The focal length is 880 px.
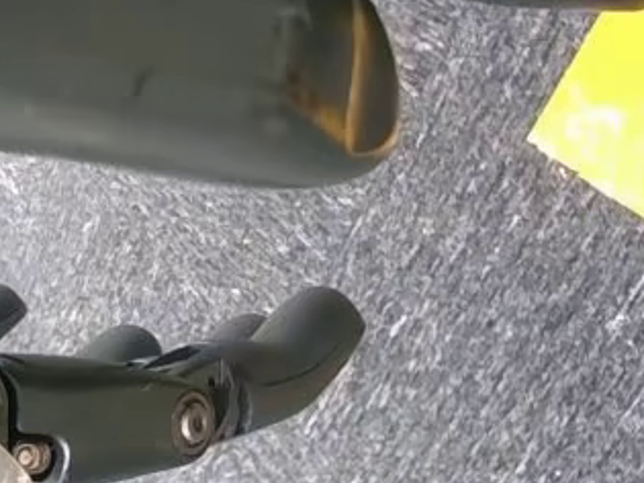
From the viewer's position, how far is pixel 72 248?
35.13 inches

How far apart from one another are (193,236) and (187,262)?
1.01 inches

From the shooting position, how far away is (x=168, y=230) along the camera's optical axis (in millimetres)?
808

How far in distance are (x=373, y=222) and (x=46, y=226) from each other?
410mm

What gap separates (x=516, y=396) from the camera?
0.62 m

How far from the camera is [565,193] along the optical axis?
0.60 meters

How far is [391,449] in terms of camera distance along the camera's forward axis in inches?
26.84

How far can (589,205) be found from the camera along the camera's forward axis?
58.8 cm

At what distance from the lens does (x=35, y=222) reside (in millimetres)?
930

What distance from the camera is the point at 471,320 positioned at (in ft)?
2.10

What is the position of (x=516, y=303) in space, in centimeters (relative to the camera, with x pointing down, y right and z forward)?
(4.0, 12.0, 62.0)

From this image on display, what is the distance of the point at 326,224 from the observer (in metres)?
0.70

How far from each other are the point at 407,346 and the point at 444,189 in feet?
0.38

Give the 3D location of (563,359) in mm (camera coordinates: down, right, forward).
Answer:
(73, 145, 605)

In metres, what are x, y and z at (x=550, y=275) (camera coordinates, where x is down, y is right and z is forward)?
(0.020, 0.138, 0.606)

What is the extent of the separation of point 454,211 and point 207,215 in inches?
9.11
